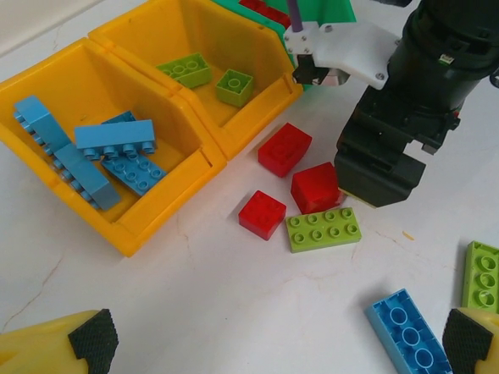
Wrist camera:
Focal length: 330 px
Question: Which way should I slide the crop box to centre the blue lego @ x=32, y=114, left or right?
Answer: Left

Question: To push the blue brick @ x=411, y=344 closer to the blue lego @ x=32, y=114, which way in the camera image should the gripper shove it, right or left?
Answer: Left

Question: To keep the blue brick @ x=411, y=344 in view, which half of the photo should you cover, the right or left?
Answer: Left

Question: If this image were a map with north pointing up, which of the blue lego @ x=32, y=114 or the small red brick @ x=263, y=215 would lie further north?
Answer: The blue lego

